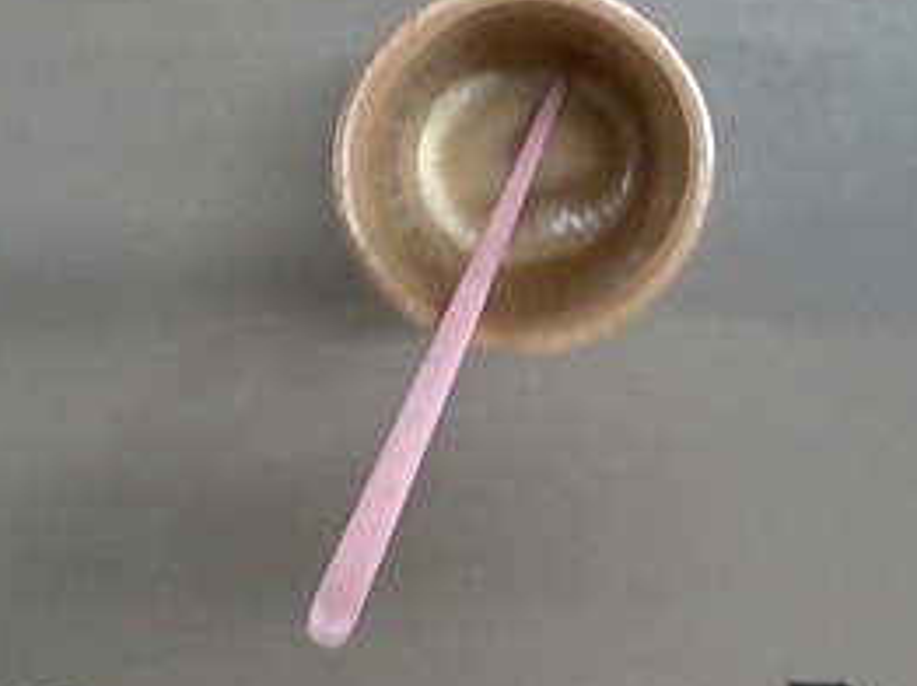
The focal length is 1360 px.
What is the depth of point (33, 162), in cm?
41.5
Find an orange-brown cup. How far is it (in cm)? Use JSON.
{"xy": [439, 155], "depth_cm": 40.8}
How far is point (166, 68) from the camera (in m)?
0.412
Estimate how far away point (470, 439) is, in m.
0.420
